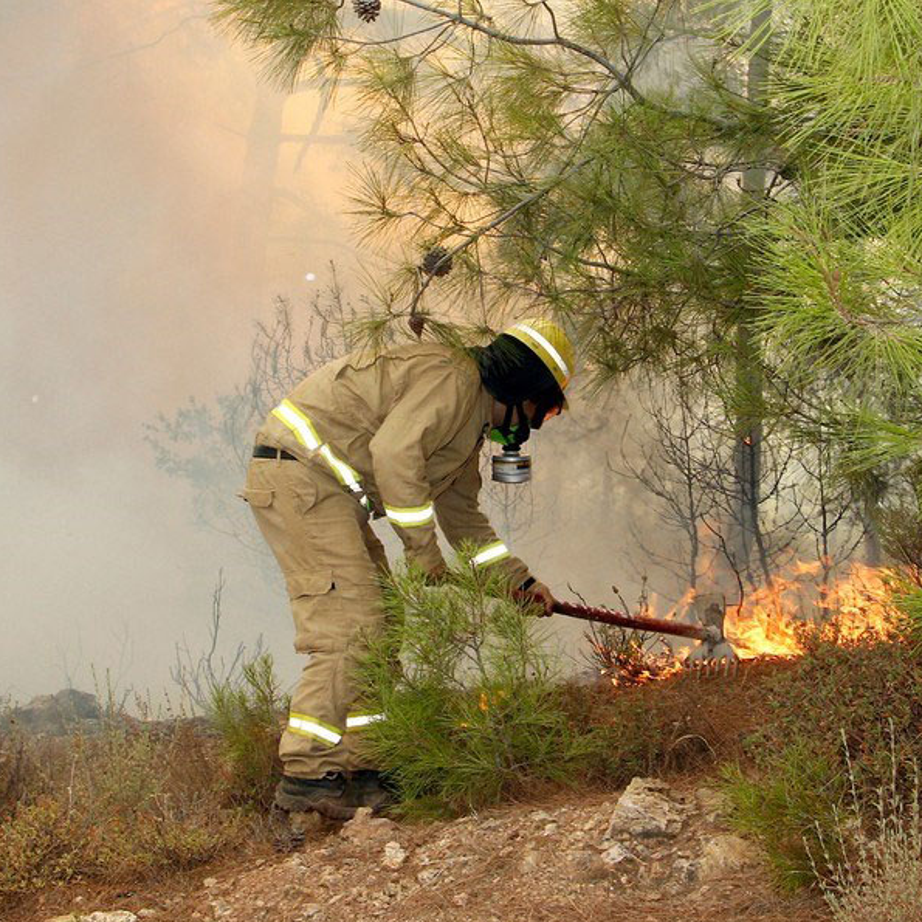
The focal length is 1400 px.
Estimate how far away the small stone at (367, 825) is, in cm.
400.8
